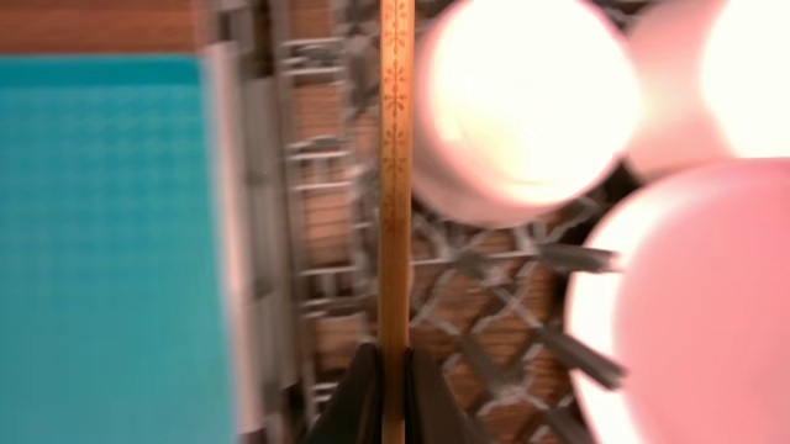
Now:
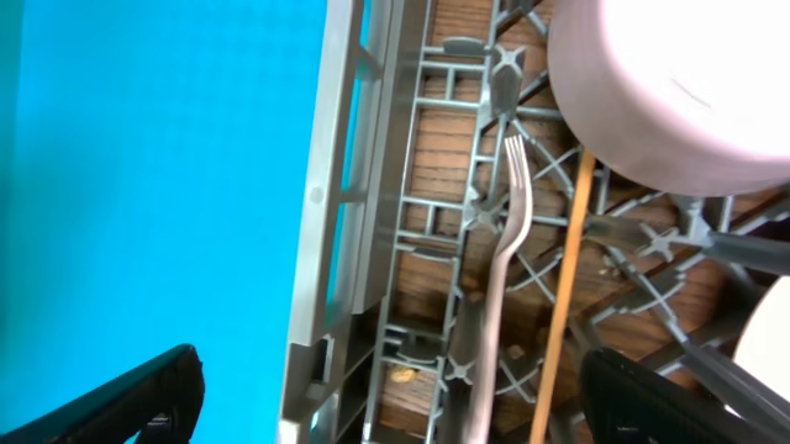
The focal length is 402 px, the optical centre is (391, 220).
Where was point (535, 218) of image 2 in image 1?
[413, 263]
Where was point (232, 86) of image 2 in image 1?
[109, 200]
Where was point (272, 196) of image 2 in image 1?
[174, 297]
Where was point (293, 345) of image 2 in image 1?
[241, 434]
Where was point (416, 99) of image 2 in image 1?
[298, 187]
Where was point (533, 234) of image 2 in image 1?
[416, 275]
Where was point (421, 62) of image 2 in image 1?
[293, 155]
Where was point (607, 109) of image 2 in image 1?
[441, 184]
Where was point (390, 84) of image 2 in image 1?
[273, 186]
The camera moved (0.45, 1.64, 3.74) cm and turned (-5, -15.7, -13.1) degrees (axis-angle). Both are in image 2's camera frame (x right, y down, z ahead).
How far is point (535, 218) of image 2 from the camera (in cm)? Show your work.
Match in image 1: (413, 263)
Lens distortion: small
Corrected for the turn = (413, 263) rotated by (5, 15.7, 13.1) degrees = (520, 246)
Parallax in y = 246 - 218 = 28 px
Pixels from centre = 246 - 220 = 26 px
Depth = (focal length * move down - pixels from centre * move ahead) / parallax = (402 * 1.64 - 26 * 3.74) / 28 = (659.28 - 97.24) / 28 = 562.04 / 28 = 20.1 cm
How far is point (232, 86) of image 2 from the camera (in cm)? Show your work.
Match in image 1: (109, 200)
Lens distortion: small
Corrected for the turn = (109, 200) rotated by (5, 15.7, 13.1) degrees = (260, 125)
Parallax in y = 125 - 86 = 39 px
Pixels from centre = 125 - 220 = -95 px
Depth = (focal length * move down - pixels from centre * move ahead) / parallax = (402 * 1.64 - (-95) * 3.74) / 39 = (659.28 - (-355.3)) / 39 = 1014.58 / 39 = 26.0 cm
